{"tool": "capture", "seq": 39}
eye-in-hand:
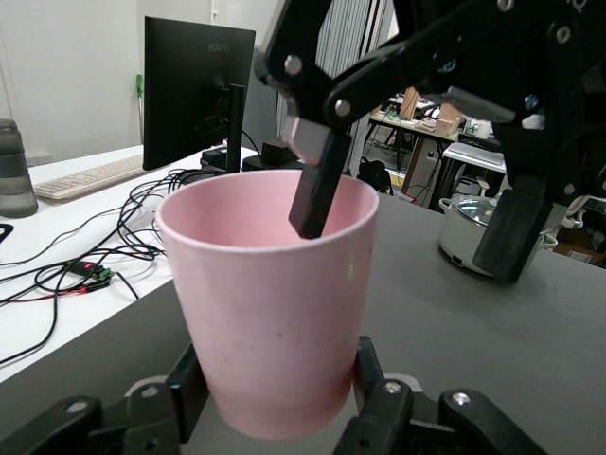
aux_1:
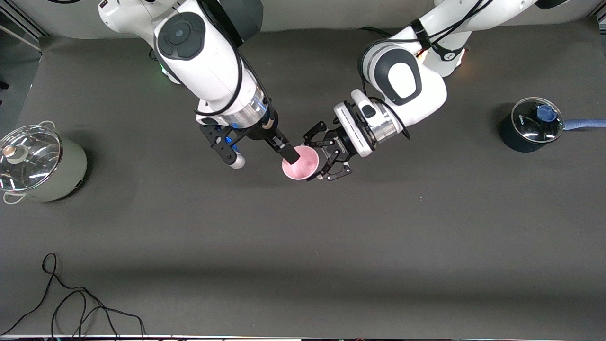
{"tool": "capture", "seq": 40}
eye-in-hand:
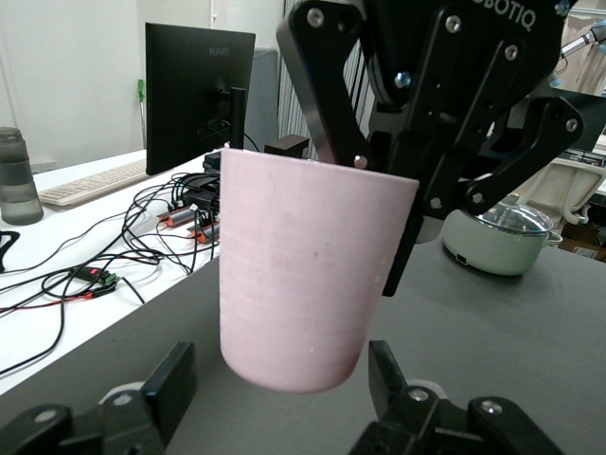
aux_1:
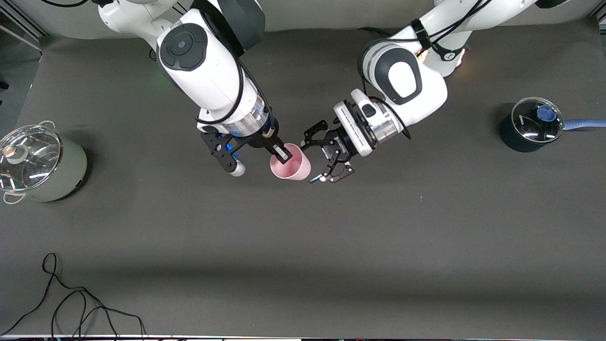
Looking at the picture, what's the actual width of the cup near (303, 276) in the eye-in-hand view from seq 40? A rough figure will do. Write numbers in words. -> six centimetres
